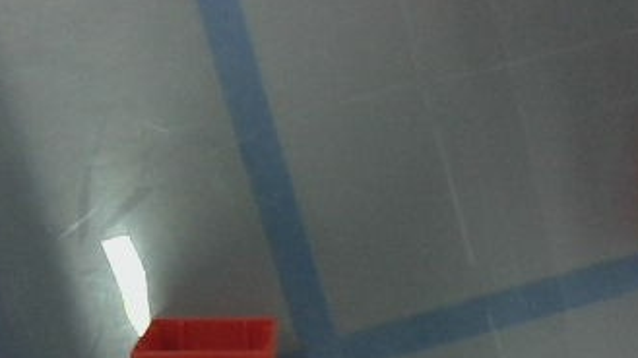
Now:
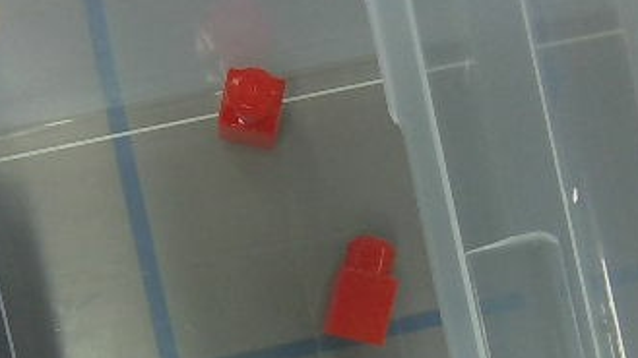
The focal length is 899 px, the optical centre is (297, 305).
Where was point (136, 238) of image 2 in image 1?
[220, 55]
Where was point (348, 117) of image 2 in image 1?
out of view
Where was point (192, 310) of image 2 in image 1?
[357, 213]
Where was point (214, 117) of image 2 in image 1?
out of view
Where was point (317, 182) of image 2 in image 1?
out of view
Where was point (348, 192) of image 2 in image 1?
out of view
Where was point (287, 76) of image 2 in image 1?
out of view
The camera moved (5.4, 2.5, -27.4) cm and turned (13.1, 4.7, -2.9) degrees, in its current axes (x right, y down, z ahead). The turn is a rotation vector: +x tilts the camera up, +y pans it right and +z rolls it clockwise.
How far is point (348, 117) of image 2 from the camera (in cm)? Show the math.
In image 1: out of view, so can't triangulate
Depth ≈ 50.3 cm
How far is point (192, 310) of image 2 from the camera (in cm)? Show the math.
In image 1: (357, 213)
Lens distortion: small
With the camera's turn undone = (357, 213) rotated by (-13.1, -4.7, 2.9) degrees = (282, 421)
Parallax in y = 421 - 310 = 111 px
Pixels from centre = 421 - 305 = 116 px
Depth = (focal length × move down - pixels from centre × move ahead) / parallax = (899 × 2.5 - 116 × (-27.4)) / 111 = (2247.5 - (-3178.4)) / 111 = 5425.9 / 111 = 48.9 cm
